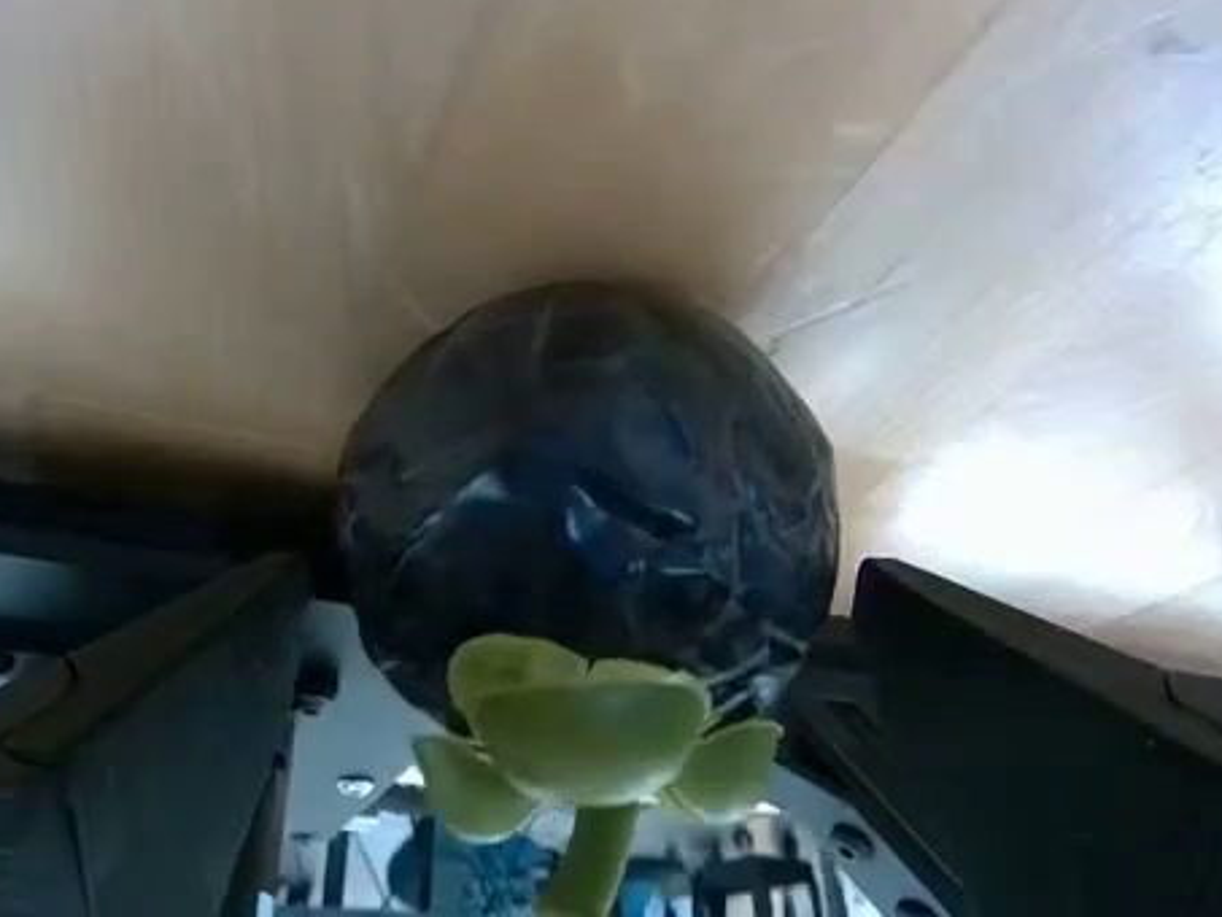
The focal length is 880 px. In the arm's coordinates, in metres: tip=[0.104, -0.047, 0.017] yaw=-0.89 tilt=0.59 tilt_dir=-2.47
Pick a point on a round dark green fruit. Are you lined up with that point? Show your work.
Round dark green fruit: at (586, 459)
Where the gripper would land: (576, 593)
Gap right in the picture ≈ -0.002 m
Gap up in the picture ≈ 0.028 m
Picture right, in the arm's axes = (cos(yaw), sin(yaw)) = (cos(-0.89), sin(-0.89)) = (0.629, -0.777)
Picture up, in the arm's axes = (-sin(yaw), cos(yaw)) = (0.777, 0.629)
Move = gap right × picture right + gap up × picture up = -0.002 × (0.629, -0.777) + 0.028 × (0.777, 0.629) = (0.020, 0.019) m
Target = tip + move = (0.104, -0.047) + (0.020, 0.019) = (0.124, -0.028) m
Distance to move = √(0.020² + 0.019²) = 0.028 m
Lined up (within 0.02 m)? 0.028 ≥ 0.02, so no
